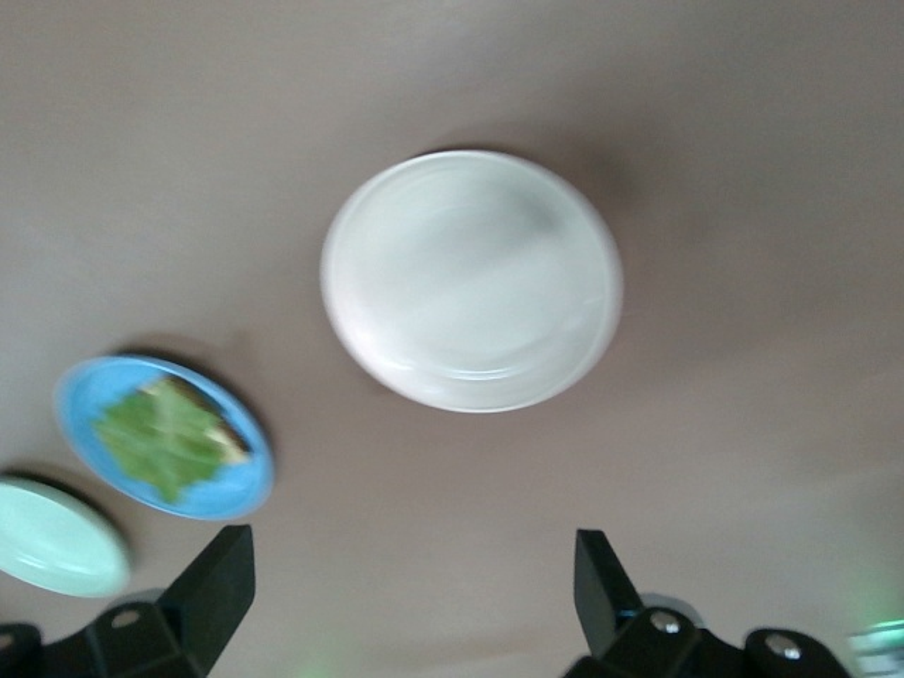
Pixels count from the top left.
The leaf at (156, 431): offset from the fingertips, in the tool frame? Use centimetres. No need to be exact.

In the end effector's own frame, reaching the leaf at (156, 431) takes a move of 25 cm to the left, 6 cm down and 32 cm forward.

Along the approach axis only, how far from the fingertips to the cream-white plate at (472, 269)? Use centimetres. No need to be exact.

Something like 23 cm.

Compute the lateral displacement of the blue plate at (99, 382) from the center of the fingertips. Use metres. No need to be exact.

It's 0.30 m to the left.

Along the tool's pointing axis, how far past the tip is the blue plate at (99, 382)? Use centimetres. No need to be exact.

Approx. 32 cm.

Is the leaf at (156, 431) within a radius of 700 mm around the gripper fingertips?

Yes.

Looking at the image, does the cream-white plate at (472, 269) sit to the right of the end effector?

Yes.

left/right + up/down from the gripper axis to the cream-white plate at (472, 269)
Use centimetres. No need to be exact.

It's 2 cm to the right and 8 cm up.

